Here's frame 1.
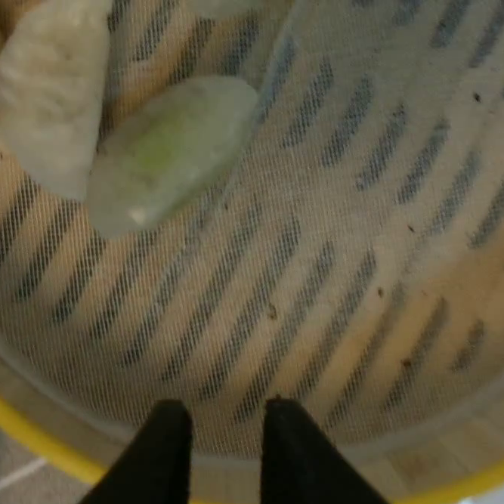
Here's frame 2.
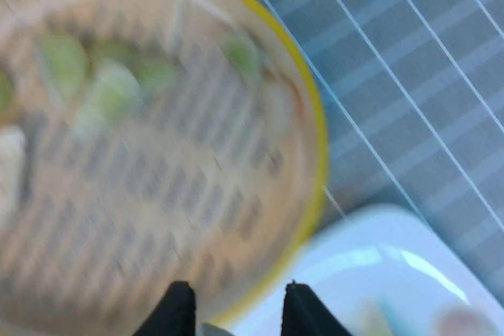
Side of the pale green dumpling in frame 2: left.
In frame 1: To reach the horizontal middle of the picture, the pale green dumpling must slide right.
